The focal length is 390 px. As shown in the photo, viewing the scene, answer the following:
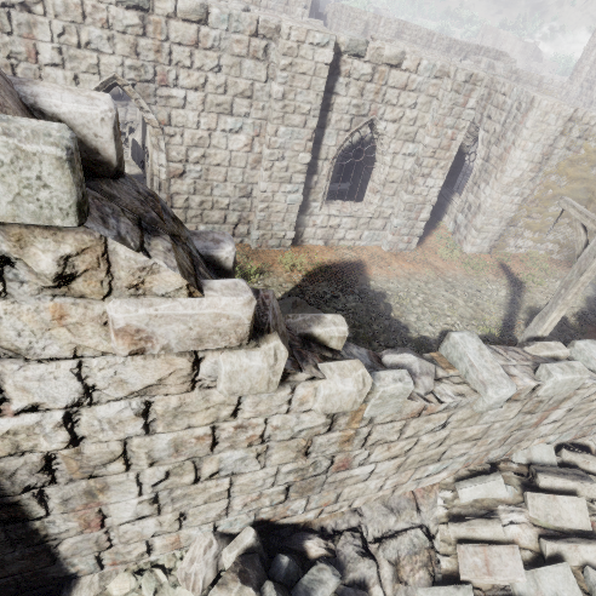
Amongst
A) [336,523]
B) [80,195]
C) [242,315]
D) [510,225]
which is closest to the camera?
[80,195]

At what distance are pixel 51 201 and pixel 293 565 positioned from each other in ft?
13.8

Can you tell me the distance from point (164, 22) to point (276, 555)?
1010cm

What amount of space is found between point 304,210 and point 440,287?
17.4ft

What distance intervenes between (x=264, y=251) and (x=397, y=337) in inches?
202

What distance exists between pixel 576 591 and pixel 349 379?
354 centimetres

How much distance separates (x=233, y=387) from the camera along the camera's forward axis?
2625mm

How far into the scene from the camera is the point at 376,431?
3.83m

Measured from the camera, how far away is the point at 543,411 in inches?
184

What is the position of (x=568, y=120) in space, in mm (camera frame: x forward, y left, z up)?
(12330, -9442, 6192)

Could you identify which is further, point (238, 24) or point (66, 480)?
point (238, 24)

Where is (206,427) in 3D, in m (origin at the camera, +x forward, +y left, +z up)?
(2.96, 0.65, -0.92)

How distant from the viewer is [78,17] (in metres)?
8.10

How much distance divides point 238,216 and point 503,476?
9.73m

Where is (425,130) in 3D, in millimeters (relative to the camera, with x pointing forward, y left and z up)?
(11580, -4052, 5314)

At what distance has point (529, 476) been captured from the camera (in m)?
5.28

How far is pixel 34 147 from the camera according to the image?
4.67 feet

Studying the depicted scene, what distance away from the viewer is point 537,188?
14.0 meters

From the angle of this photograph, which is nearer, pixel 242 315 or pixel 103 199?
pixel 103 199

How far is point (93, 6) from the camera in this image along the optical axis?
8.03 metres

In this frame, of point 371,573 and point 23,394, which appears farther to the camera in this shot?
point 371,573

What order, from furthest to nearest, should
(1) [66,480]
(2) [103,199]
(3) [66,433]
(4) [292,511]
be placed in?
1. (4) [292,511]
2. (1) [66,480]
3. (3) [66,433]
4. (2) [103,199]

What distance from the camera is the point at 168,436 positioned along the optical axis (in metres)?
2.90
